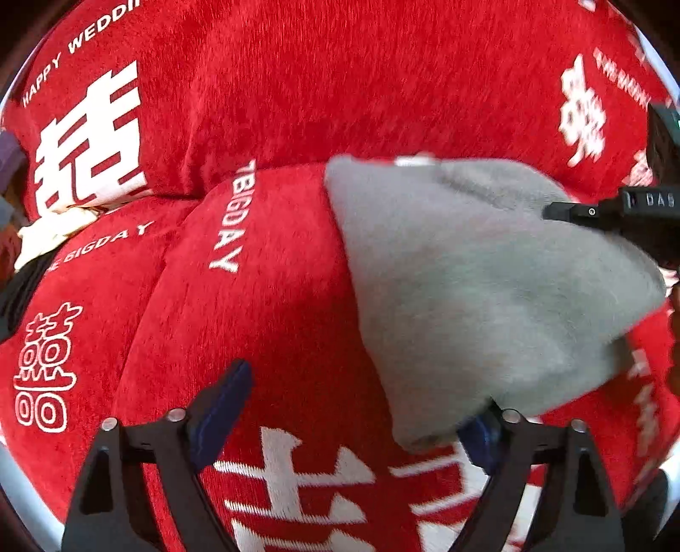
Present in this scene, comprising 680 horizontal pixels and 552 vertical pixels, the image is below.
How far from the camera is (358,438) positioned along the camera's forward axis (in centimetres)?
12.9

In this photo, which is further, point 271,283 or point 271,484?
point 271,283

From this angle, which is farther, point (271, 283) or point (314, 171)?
point (314, 171)

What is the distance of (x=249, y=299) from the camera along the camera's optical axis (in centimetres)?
19.6

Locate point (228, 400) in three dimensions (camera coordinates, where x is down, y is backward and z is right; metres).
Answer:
(0.041, -0.084, -0.041)

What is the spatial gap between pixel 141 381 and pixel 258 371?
0.117 m

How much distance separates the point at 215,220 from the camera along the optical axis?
285mm

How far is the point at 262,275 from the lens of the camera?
211mm

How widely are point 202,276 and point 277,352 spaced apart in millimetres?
116

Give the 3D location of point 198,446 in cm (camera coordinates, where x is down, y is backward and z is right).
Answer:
(4.7, -6.0, -4.3)

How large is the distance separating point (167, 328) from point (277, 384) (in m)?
0.119

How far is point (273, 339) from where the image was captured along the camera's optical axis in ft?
0.562

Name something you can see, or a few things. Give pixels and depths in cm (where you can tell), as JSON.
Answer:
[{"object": "red plush blanket", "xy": [276, 85], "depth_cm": 23.7}, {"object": "small grey fleece garment", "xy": [468, 276]}]

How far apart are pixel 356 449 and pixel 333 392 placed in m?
0.037

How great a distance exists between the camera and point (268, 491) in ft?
0.362

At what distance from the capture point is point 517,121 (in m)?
0.259

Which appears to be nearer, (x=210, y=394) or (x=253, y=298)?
(x=210, y=394)

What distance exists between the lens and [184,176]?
31.8cm
